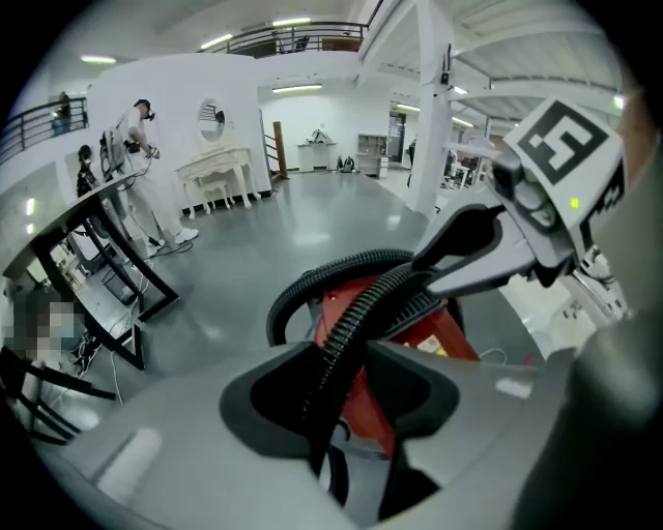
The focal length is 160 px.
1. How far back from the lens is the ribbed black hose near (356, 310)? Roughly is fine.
around 15 centimeters
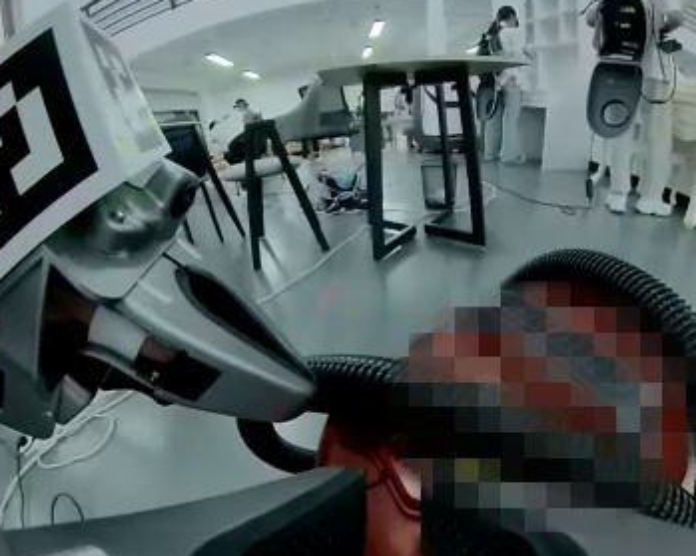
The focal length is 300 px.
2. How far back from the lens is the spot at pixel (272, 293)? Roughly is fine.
around 123 centimeters
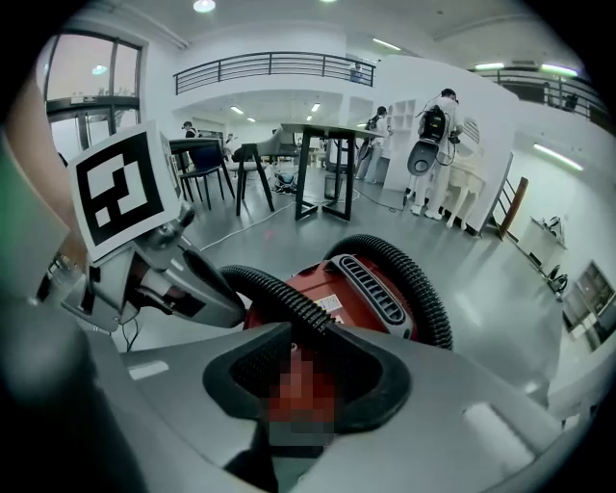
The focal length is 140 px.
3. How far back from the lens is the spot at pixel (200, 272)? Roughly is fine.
around 15 centimeters
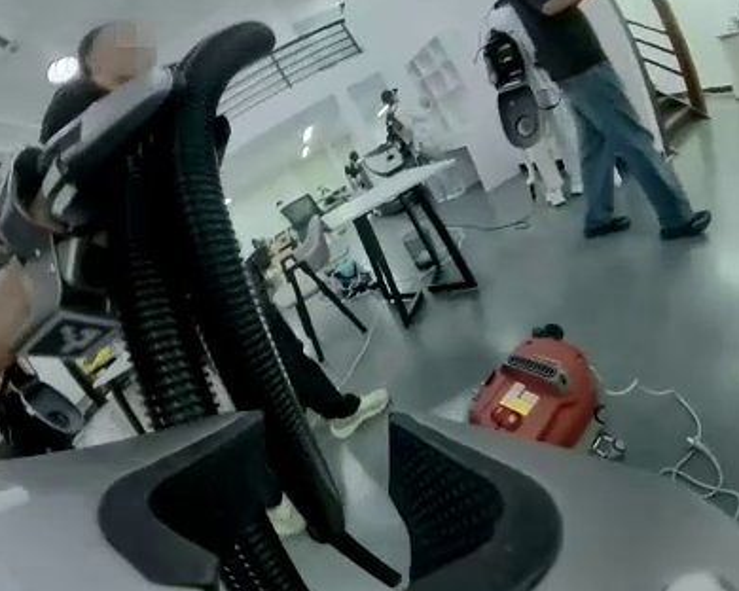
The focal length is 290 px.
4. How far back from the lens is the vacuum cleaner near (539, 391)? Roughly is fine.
around 52 centimeters
